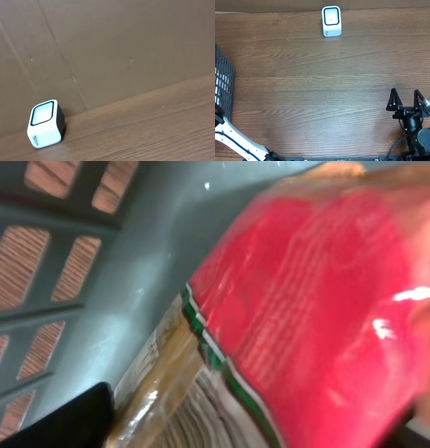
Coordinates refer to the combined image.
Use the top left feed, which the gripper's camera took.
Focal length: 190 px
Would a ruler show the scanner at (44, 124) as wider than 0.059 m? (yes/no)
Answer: yes
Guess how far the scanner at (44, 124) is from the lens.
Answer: 0.526 m
